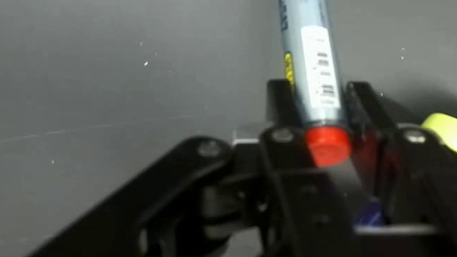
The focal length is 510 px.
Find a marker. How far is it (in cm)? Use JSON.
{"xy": [309, 57], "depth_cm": 16.9}
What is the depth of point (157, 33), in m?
0.327
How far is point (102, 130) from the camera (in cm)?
32.7
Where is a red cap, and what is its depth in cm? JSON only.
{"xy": [328, 140], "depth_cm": 15.4}
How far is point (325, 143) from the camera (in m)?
0.154
